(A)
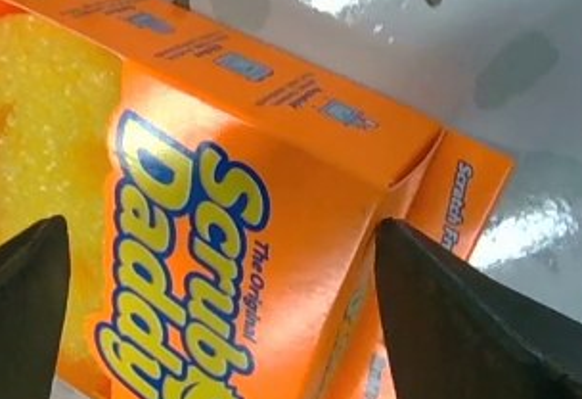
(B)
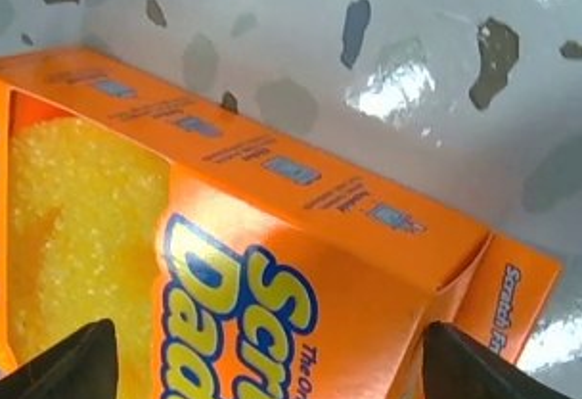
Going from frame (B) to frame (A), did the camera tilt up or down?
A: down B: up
A
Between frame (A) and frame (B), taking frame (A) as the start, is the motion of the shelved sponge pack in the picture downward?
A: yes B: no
A
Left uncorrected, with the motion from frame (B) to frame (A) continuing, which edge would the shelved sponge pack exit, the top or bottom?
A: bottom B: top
B
